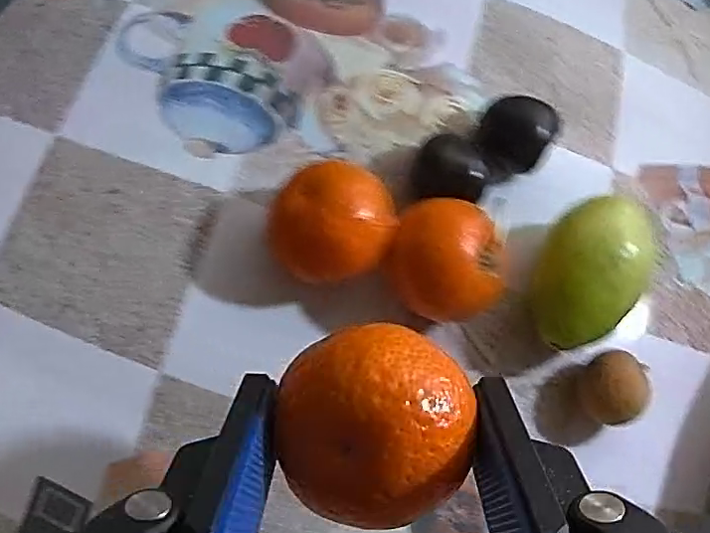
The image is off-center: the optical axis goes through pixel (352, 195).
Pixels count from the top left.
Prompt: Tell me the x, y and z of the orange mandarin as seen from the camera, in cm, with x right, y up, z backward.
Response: (0.2, -3.2, -9.6)

